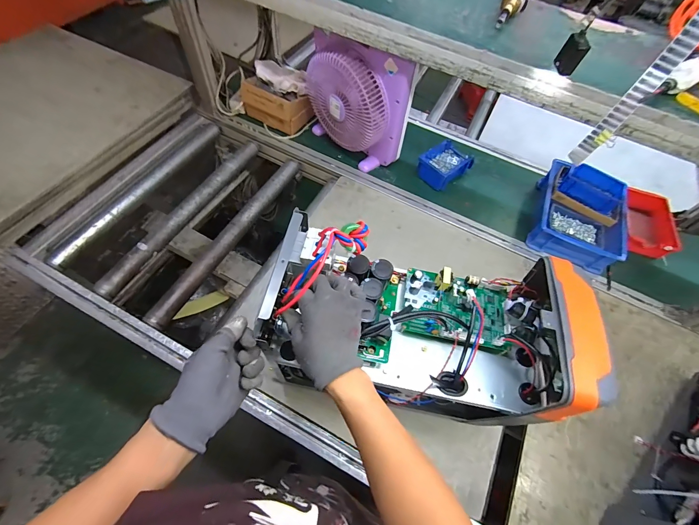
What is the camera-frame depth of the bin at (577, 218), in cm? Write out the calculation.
Edges: (585, 164), (585, 271)
True span across the view ≈ 29.3 cm
Span in pixels = 271 - 164 = 107 px
Focal length ≈ 320 px
Distance = focal length · true span / span in pixels = 320 · 29.3 / 107 = 87.6 cm
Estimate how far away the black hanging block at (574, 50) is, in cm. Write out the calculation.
Edges: (586, 31), (556, 70)
True span across the view ≈ 7.8 cm
Span in pixels = √((586 - 556)² + (70 - 31)²) = 49 px
Distance = focal length · true span / span in pixels = 320 · 7.8 / 49 = 50.9 cm
